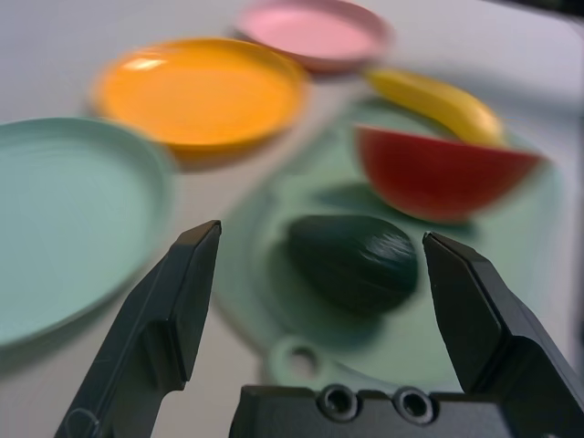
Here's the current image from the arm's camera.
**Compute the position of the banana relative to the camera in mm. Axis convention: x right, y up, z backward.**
134, 128, -368

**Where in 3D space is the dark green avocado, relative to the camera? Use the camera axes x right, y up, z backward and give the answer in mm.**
35, -21, -192

